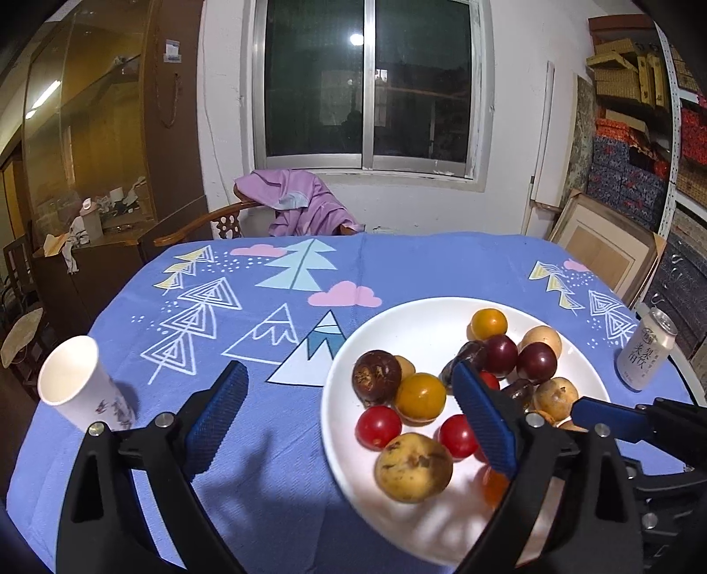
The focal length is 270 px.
Estimate the real-world distance between the point at (378, 65) and the white plate at (398, 318). Answer: That's roughly 1298 mm.
Checking: how far is the purple garment at (301, 203) from the point at (409, 415)? Answer: About 860 mm apart.
Give me the depth of the white plate at (398, 318). Answer: Looks like 256 mm.
If I drew a straight line from the point at (301, 379) to the point at (233, 275), how long would it be? Answer: Just about 215 mm.
which is nearer, the point at (164, 122) or the point at (301, 379) Answer: I'd say the point at (301, 379).
Which is nearer to us in this shot, the purple garment at (301, 203) or the point at (233, 275)? Answer: That's the point at (233, 275).
Is the point at (409, 415) at less than 93 mm from the camera? Answer: no
